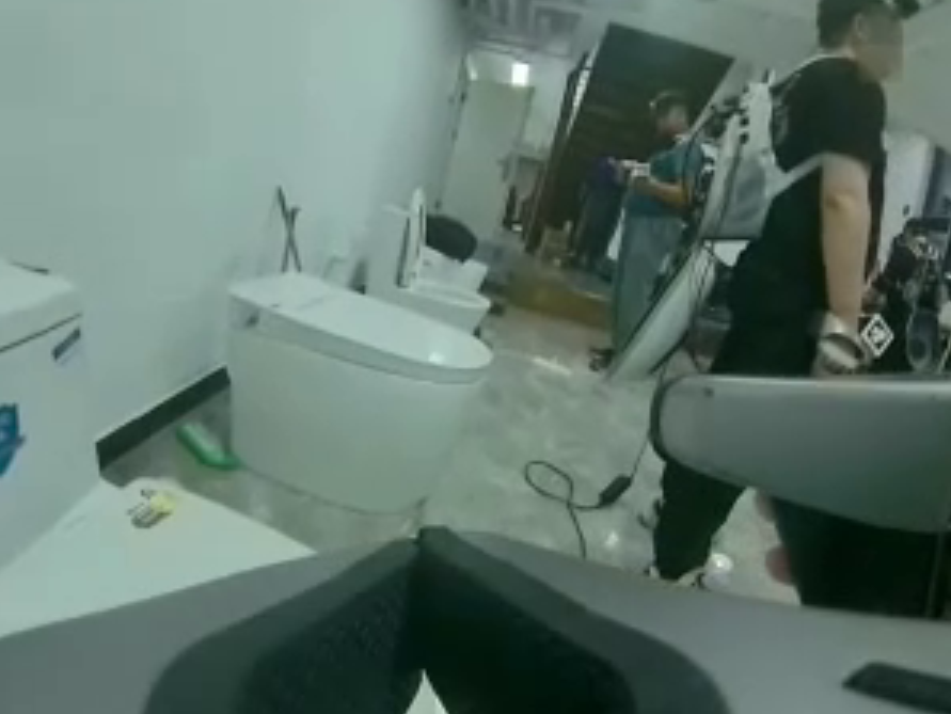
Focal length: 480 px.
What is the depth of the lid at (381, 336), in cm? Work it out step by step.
Real span ≈ 63.5 cm
Edge pixels: (236, 287), (481, 371)
Span in the image = √((481 − 236)² + (371 − 287)²) = 259 px
Distance = focal length × real span / span in the image = 480 × 63.5 / 259 = 117.7 cm
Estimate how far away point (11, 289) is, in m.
0.412
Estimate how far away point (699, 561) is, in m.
1.005
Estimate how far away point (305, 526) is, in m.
1.104
